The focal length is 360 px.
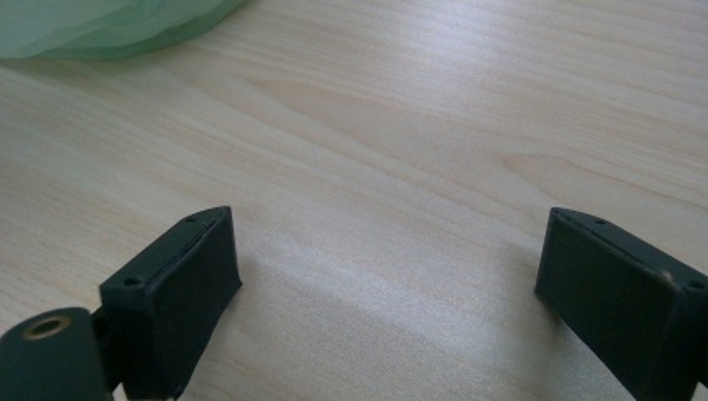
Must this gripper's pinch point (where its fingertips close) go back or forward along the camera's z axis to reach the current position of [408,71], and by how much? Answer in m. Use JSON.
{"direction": "forward", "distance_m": 0.028}

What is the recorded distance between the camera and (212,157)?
0.12 m

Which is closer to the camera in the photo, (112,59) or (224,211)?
(224,211)

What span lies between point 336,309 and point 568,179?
8.5cm

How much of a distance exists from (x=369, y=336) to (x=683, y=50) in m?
0.17

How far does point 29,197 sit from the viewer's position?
115 millimetres

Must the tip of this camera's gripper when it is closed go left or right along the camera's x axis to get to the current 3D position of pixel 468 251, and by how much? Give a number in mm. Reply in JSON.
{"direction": "right", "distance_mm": 25}

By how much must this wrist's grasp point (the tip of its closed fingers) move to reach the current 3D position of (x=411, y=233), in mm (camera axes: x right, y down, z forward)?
(9, 3, -3)

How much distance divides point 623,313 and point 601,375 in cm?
3.8

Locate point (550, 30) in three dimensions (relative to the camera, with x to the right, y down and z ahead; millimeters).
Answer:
(83, -71, 152)

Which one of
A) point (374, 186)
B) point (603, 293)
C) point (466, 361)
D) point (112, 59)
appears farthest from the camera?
point (112, 59)

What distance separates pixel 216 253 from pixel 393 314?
0.161 ft

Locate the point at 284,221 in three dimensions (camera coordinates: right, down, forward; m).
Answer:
(-0.021, 0.006, 0.111)

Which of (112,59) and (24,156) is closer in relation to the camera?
(24,156)

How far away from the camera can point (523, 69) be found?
0.462 ft

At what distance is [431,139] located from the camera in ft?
0.41

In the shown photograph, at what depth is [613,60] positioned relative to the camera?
0.470 feet

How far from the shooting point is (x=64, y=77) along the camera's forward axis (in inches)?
5.49

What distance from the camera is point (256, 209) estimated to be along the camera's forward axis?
11.3cm

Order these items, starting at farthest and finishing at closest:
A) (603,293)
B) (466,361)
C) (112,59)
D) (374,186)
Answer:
(112,59) → (374,186) → (466,361) → (603,293)

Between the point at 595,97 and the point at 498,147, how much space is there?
0.153 feet

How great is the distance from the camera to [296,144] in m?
0.12

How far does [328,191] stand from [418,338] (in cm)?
5.1

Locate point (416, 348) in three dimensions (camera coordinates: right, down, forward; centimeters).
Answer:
(1.6, 3.8, 9.4)

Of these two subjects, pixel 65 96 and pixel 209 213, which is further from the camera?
pixel 65 96

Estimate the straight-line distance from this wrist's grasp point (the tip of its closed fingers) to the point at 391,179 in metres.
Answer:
0.01

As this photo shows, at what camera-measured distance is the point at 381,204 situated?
0.373ft
